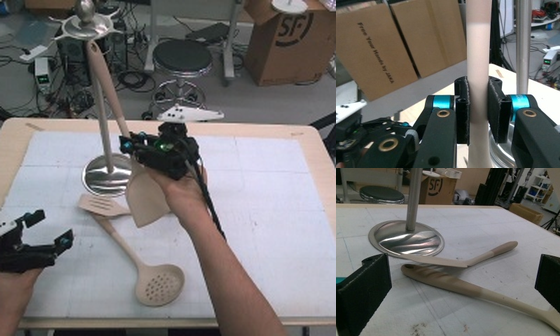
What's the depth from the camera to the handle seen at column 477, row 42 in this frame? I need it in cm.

8.9 cm

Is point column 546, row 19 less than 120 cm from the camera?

no

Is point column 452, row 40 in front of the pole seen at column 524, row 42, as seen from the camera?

no

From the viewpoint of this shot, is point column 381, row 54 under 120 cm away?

no

